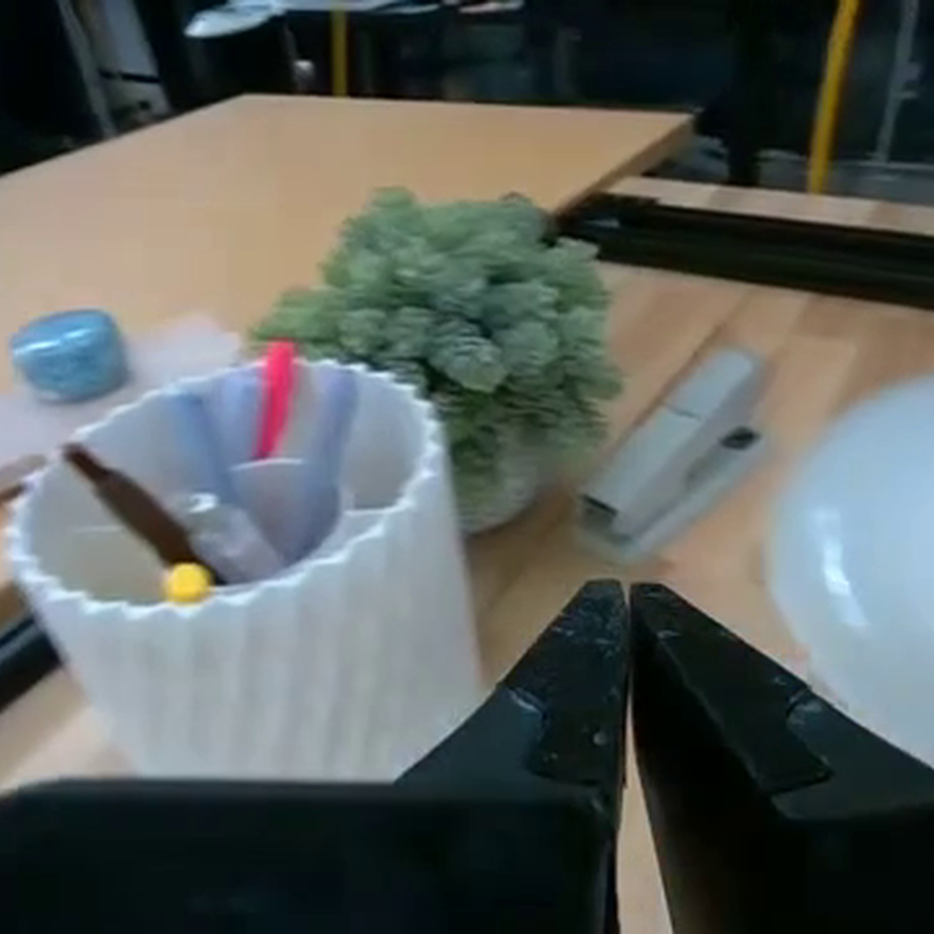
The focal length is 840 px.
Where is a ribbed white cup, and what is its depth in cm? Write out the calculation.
Location: (304, 678)
Edge pixels: (71, 669), (459, 545)
Size in pixels = √((459 - 71)² + (669 - 545)²) = 407 px
Real size ≈ 10.4 cm
Distance = focal length · real size / size in pixels = 840 · 10.4 / 407 = 21.5 cm
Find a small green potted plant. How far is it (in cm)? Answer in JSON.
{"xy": [460, 302], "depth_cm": 29.9}
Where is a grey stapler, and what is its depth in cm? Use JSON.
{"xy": [691, 450], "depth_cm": 37.0}
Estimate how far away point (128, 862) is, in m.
0.035
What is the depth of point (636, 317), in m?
0.544
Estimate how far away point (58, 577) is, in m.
0.218
